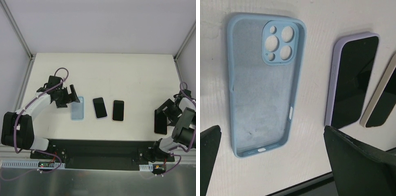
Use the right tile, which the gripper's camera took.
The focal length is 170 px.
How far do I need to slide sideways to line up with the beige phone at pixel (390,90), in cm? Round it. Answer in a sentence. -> The sideways correction needed to align the end effector with the beige phone at pixel (390,90) is 21cm right.
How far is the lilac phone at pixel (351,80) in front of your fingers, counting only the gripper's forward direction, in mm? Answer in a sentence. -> Counting only the direction the gripper points, the lilac phone at pixel (351,80) is ahead of the jaw tips by 109mm.
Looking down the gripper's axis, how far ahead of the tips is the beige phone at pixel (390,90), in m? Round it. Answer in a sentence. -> The remaining forward travel before the fingers are even with the beige phone at pixel (390,90) is 0.14m.
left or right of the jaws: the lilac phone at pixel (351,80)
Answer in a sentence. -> To line up with the lilac phone at pixel (351,80), the gripper must shift right.
